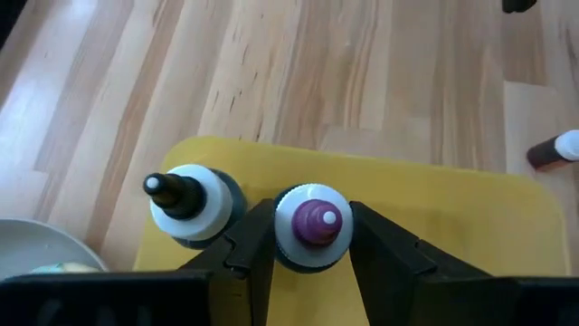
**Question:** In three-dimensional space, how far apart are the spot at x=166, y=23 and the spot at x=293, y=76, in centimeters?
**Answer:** 12.2

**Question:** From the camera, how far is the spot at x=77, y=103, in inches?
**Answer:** 9.0

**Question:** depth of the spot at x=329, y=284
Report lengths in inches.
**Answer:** 7.2

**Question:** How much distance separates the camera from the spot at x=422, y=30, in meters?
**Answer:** 0.238

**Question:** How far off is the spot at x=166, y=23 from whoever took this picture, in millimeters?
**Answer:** 249

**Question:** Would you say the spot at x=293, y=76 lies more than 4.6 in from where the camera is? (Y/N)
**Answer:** Y

